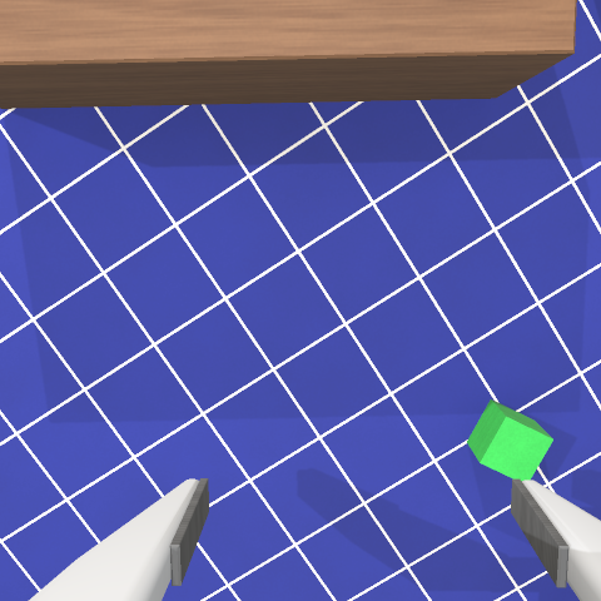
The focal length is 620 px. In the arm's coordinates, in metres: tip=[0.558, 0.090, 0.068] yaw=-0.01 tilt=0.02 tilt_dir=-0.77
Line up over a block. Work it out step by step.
Block: at (508, 441)
Where the gripper would land: (351, 443)
Gap right in the picture ≈ 0.048 m
Gap up in the picture ≈ 0.007 m
Picture right, in the arm's axes = (cos(yaw), sin(yaw)) = (cos(-0.01), sin(-0.01)) = (1.000, -0.010)
Picture up, in the arm's axes = (-sin(yaw), cos(yaw)) = (0.010, 1.000)
Move = gap right × picture right + gap up × picture up = 0.048 × (1.000, -0.010) + 0.007 × (0.010, 1.000) = (0.048, 0.007) m
Goal = tip + move = (0.558, 0.090) + (0.048, 0.007) = (0.606, 0.097) m
Length of the move = √(0.048² + 0.007²) = 0.049 m
Lined up already (within 0.02 m)? 0.049 ≥ 0.02, so no
